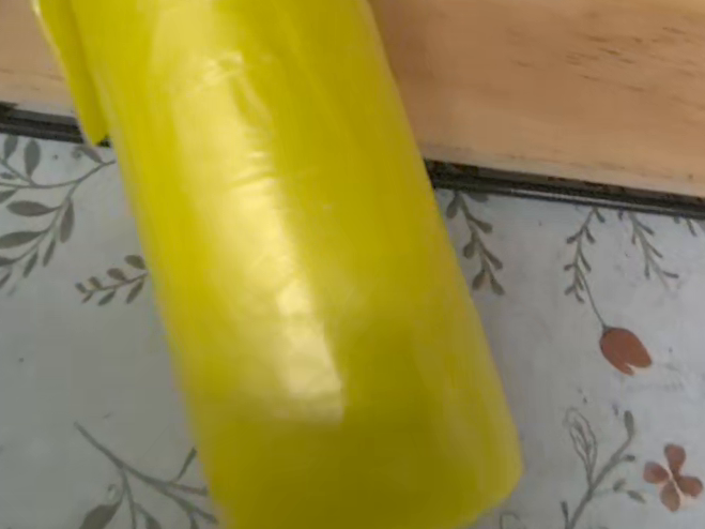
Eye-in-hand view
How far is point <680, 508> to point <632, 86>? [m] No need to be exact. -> 0.08 meters
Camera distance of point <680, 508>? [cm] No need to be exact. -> 14 centimeters
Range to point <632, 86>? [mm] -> 150 millimeters
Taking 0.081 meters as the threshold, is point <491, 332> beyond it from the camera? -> Yes
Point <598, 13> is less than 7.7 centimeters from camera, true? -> No
